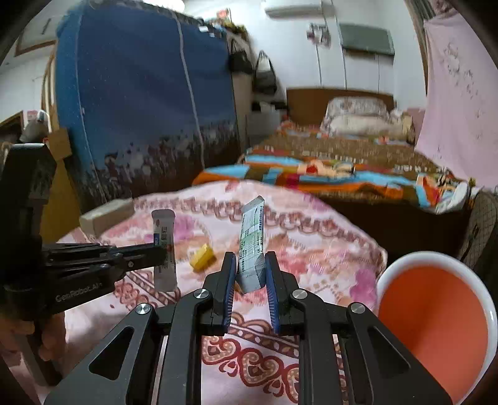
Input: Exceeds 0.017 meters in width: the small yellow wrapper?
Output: yes
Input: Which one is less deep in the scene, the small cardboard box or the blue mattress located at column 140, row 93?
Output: small cardboard box
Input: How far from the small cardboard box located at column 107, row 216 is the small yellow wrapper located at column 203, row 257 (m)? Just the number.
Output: 0.276
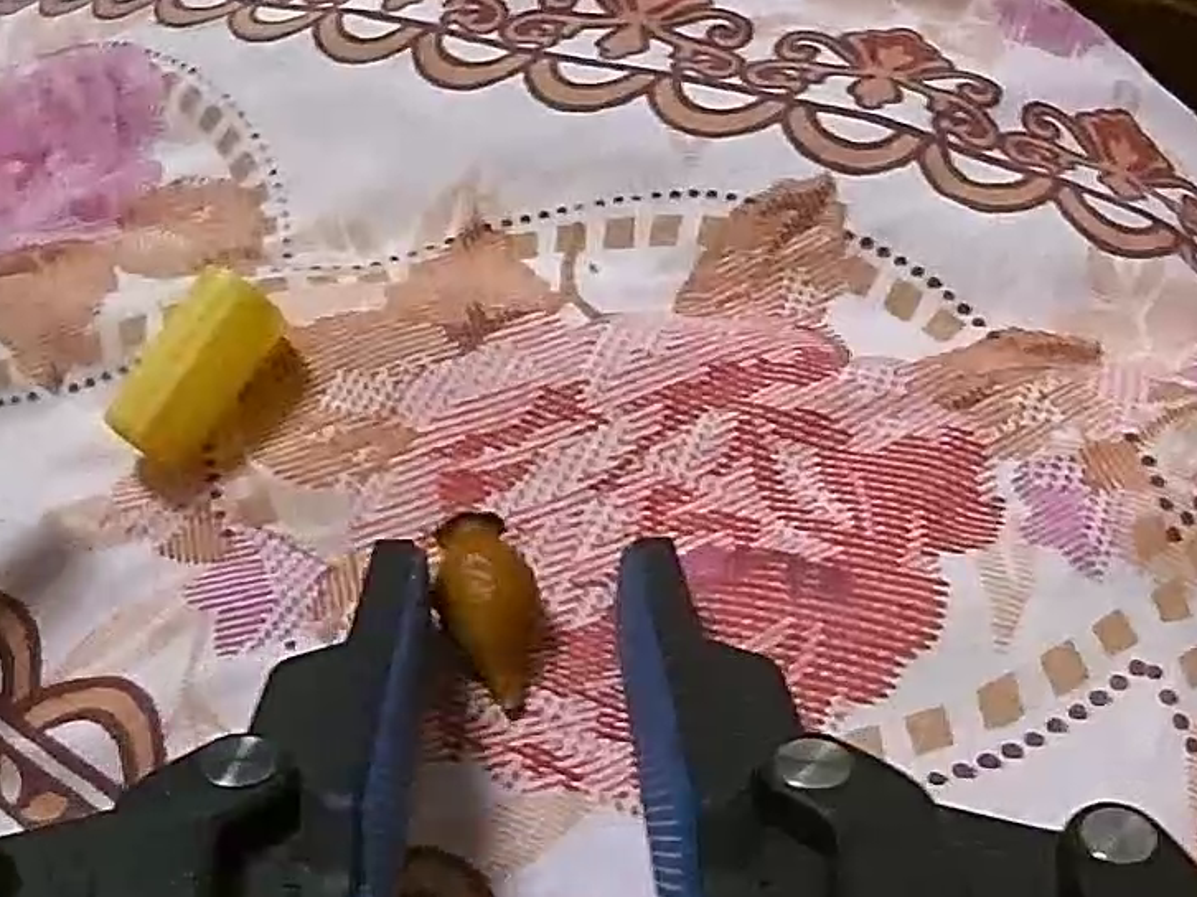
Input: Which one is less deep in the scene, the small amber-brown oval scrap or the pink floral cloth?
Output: small amber-brown oval scrap
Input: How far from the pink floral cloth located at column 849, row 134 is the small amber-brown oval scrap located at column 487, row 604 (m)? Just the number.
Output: 0.103
